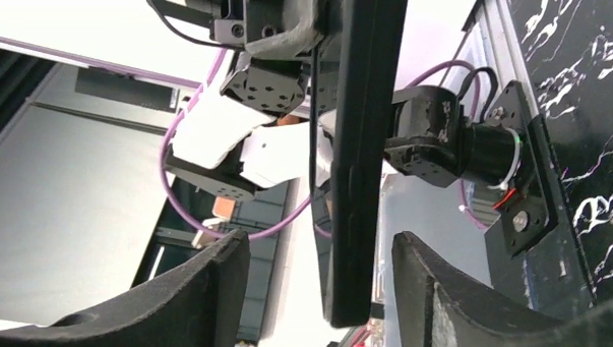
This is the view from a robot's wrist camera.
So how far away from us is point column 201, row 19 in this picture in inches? 11.5 inches
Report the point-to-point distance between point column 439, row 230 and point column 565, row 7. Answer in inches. 12.8 inches
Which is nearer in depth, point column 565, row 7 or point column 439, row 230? Point column 565, row 7
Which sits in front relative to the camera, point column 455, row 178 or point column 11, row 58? Point column 455, row 178
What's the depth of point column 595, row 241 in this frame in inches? 12.2 inches
